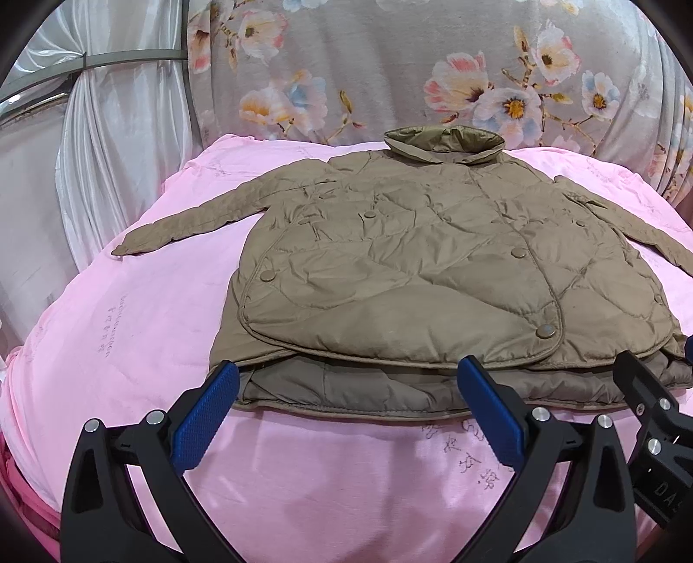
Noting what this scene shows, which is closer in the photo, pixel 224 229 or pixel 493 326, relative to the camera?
pixel 493 326

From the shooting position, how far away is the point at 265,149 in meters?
0.60

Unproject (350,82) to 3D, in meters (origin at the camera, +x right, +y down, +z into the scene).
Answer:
(0.011, -0.519, 0.554)

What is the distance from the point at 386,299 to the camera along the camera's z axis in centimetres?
16.0

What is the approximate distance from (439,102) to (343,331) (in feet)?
2.25

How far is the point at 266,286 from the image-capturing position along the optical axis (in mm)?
201

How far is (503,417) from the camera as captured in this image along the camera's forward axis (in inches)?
2.60

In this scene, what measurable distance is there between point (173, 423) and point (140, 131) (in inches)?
27.39

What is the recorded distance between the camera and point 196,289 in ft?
0.81

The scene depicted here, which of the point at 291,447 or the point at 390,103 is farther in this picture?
the point at 390,103

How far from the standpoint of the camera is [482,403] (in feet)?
0.27

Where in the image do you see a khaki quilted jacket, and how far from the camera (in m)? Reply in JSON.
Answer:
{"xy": [433, 269], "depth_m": 0.195}

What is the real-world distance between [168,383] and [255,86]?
788mm

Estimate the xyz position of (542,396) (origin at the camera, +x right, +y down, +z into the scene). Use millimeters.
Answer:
(107, 62, 105)

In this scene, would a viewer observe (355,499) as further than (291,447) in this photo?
No

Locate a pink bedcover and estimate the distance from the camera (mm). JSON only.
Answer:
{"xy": [129, 328], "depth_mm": 206}

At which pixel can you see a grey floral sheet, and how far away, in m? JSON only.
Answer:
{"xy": [390, 73], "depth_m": 0.516}

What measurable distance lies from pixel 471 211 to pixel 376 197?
119 millimetres

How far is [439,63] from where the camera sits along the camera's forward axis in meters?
0.46

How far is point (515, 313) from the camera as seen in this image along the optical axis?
0.14 m
